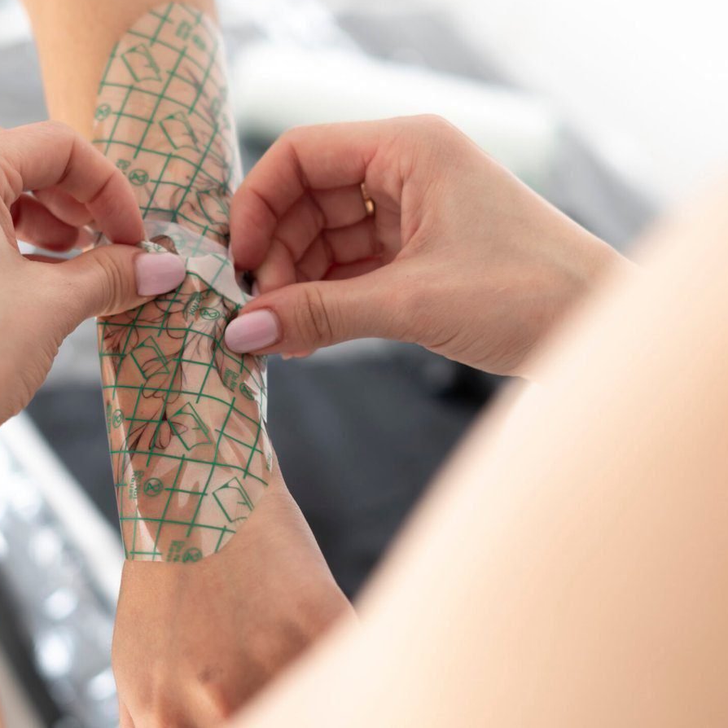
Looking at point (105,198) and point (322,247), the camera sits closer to point (105,198).
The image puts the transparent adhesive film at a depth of 448 mm.
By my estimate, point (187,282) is 452 mm from the camera.
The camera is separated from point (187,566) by 421 mm.
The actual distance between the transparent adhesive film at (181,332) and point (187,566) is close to 75 mm.
